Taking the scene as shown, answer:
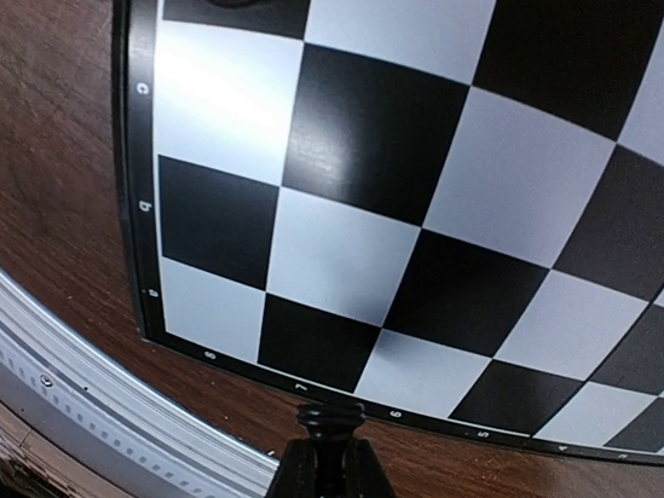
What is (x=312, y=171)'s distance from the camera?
84 mm

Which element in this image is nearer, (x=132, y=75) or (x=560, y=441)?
(x=132, y=75)

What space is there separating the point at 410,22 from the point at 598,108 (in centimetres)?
3.8

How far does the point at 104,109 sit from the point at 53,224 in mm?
64

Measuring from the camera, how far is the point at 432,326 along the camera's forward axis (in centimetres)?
10.0

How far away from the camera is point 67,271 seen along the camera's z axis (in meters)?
0.15

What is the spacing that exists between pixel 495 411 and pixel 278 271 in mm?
79

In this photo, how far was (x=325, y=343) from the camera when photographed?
0.367 ft

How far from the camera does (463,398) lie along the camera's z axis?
0.11 m

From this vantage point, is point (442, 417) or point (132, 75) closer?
point (132, 75)

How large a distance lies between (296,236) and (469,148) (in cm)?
4.3

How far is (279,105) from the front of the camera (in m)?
0.08

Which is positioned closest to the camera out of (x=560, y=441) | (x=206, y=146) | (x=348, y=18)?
(x=348, y=18)

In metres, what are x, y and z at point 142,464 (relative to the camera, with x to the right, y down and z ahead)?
(-0.141, 0.163, 0.257)

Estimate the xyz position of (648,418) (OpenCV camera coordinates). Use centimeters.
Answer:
(10.8, 5.8, 10.3)

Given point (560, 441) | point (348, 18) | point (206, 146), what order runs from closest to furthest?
point (348, 18)
point (206, 146)
point (560, 441)

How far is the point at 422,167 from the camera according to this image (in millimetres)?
78

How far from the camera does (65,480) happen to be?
12.14 inches

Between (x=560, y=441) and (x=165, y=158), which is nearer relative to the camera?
(x=165, y=158)

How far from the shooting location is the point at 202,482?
241 millimetres

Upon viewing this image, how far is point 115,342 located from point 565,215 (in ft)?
0.61

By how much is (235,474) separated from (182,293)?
16.5 centimetres

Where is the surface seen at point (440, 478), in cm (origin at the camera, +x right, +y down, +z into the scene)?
(5.3, 11.2, 17.4)
